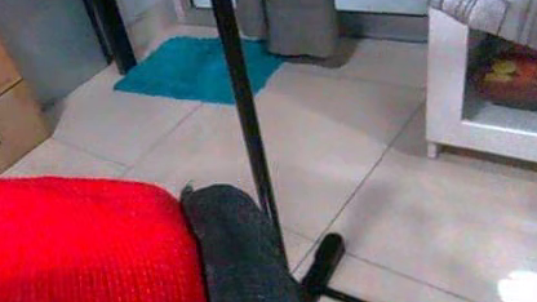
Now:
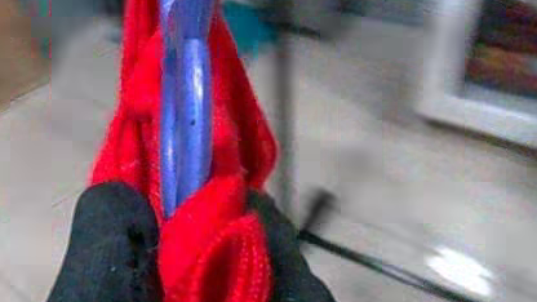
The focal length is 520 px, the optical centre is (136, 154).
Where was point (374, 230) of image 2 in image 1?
[388, 273]
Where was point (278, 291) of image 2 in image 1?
on the gripper
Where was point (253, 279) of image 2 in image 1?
out of view
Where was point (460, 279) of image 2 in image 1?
out of view
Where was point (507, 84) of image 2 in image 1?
[523, 99]
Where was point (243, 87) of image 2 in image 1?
on the gripper
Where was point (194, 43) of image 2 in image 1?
moved
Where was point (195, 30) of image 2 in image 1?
moved
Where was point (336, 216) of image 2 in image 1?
[345, 260]
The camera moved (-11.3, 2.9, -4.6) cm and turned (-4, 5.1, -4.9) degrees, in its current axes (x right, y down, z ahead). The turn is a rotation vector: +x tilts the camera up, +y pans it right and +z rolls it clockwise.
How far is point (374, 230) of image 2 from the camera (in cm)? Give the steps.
In image 1: (388, 273)
Lens distortion: small
Without the rotation = (388, 273) rotated by (4, -5.1, 4.9) degrees = (321, 250)
Disparity in x = 321 - 374 = -53 px
Pixels from centre = 321 - 136 = 185 px
Depth = (focal length * move right - pixels from centre * move ahead) / disparity = (520 * (-11.3) - 185 * (-4.6)) / (-53) = (-5876 - (-851)) / (-53) = -5025 / (-53) = 94.8 cm
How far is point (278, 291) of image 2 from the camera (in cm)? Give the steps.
In image 1: it moves with the camera, so can't triangulate
Depth by eye ~ 6.2 cm
